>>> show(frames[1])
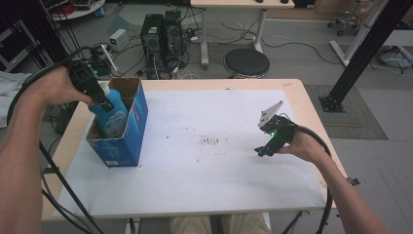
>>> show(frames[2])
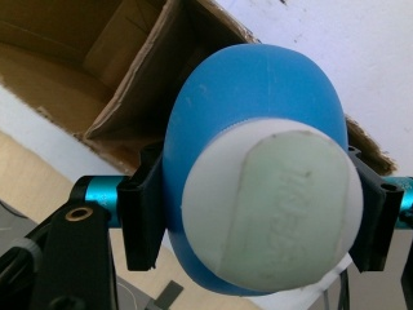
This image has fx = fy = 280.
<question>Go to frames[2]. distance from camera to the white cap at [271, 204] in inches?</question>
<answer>About 2.4 inches.</answer>
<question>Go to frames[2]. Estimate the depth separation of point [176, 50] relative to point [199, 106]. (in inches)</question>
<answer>About 5.1 inches.</answer>
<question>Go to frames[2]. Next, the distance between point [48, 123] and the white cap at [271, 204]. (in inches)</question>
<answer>About 13.4 inches.</answer>
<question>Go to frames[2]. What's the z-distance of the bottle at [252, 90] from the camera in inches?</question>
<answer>About 3.0 inches.</answer>
